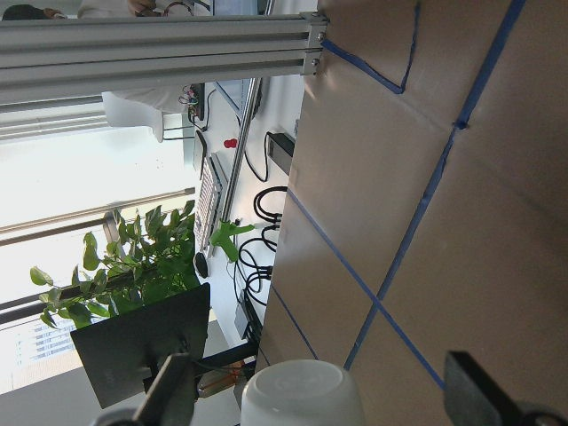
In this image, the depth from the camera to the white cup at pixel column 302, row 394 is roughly 19.3 centimeters.
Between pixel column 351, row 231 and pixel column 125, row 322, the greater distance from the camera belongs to pixel column 125, row 322.
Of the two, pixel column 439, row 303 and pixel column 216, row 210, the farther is pixel column 216, row 210.
